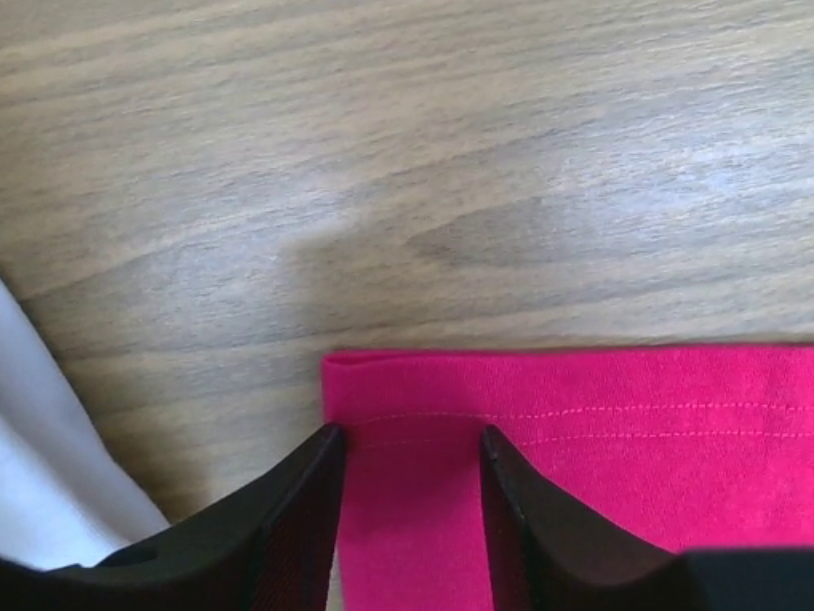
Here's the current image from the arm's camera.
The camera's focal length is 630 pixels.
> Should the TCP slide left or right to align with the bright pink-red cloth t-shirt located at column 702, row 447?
right
